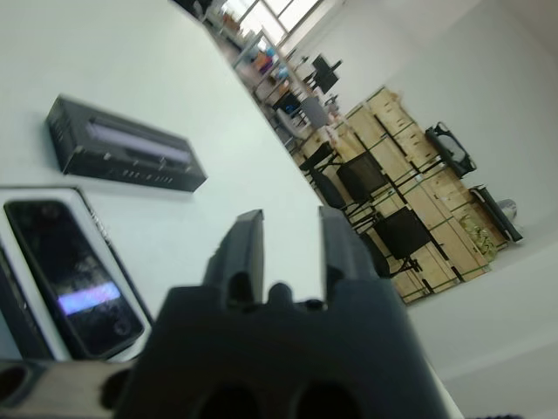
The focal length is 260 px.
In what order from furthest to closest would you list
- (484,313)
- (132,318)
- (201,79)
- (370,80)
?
(370,80) > (484,313) > (201,79) > (132,318)

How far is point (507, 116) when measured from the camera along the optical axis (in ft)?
7.36

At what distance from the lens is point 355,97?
10.060 ft

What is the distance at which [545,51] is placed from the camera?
6.984 ft

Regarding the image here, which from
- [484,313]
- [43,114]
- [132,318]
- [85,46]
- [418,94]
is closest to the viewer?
[132,318]

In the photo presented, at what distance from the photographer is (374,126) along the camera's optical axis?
2659mm

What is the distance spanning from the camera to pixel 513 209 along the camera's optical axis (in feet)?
7.22

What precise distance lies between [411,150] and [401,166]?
17.8 centimetres

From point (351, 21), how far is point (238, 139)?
3658mm

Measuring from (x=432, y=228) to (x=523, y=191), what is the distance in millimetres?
793

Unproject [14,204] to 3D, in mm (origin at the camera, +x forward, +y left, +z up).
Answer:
(117, 128, 9)

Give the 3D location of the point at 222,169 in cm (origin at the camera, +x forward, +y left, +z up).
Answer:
(35.3, 8.9, 7.4)

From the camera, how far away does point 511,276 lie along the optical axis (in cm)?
198.8

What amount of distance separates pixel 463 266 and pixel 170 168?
2616mm

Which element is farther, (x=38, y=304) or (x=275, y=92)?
(x=275, y=92)

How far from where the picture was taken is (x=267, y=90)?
383.7cm

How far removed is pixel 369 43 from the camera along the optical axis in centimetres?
303.3

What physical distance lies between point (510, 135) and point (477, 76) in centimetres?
63.3

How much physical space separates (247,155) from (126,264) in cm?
32.4

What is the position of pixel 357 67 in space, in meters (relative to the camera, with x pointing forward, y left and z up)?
(3.081, -0.834, 1.864)

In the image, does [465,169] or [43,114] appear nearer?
[43,114]

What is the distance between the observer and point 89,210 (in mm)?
145
